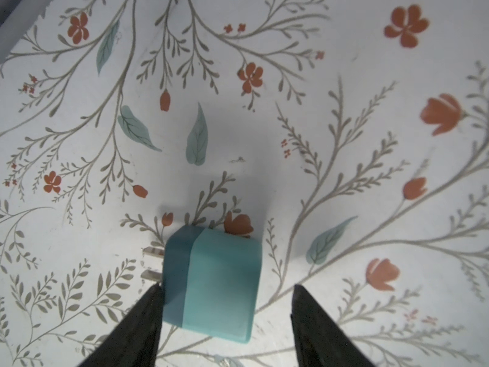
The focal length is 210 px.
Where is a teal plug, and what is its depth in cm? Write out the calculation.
Position in the image: (212, 261)
Edges: (162, 275), (257, 290)
Size in pixels = √((257 - 162)² + (290 - 275)²) = 96 px
Physical size ≈ 4.4 cm
Depth = focal length × physical size / size in pixels = 210 × 4.4 / 96 = 9.6 cm
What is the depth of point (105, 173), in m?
0.13
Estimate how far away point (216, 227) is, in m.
0.12
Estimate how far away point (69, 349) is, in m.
0.15
